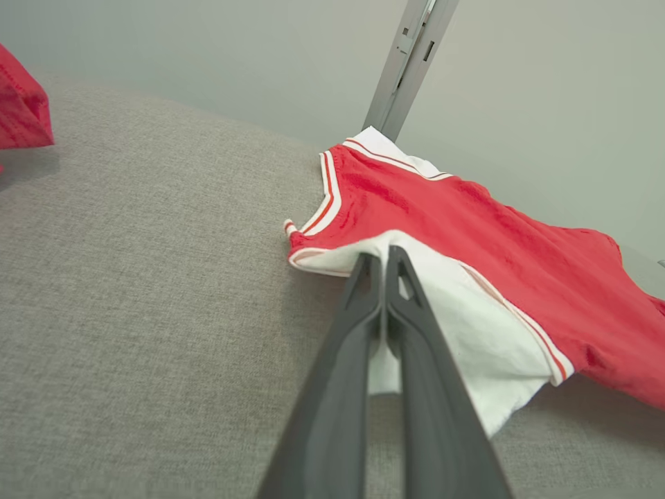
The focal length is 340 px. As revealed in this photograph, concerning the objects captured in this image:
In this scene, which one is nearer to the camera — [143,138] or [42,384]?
[42,384]

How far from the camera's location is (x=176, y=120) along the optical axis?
347 mm

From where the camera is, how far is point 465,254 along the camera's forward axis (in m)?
0.284

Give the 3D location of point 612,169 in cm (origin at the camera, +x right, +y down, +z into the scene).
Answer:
(67.5, -19.3, 73.0)

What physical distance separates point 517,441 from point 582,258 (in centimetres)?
23.9

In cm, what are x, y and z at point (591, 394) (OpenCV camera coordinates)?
(18.9, 10.7, 22.6)

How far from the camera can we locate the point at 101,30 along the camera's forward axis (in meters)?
0.594

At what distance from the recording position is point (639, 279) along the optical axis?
41.7 centimetres

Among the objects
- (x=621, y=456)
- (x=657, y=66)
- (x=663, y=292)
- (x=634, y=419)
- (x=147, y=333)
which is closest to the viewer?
(x=147, y=333)

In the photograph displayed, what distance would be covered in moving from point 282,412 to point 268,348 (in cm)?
3.4

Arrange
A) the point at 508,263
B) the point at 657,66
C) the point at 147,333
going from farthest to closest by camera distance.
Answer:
the point at 657,66, the point at 508,263, the point at 147,333

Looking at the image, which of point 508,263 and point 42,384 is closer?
point 42,384

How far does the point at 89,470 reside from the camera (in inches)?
5.36

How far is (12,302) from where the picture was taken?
0.170 meters

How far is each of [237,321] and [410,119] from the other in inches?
24.04

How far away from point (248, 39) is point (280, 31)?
60 millimetres

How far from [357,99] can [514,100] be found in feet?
1.052

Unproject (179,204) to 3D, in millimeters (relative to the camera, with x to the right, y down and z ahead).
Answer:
(-107, -32, 248)

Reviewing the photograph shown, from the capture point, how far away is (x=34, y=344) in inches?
6.31

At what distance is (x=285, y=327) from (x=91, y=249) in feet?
0.388

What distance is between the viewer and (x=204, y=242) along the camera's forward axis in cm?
22.9

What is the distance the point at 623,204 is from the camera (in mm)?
793

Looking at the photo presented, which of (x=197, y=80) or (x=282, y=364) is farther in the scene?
(x=197, y=80)
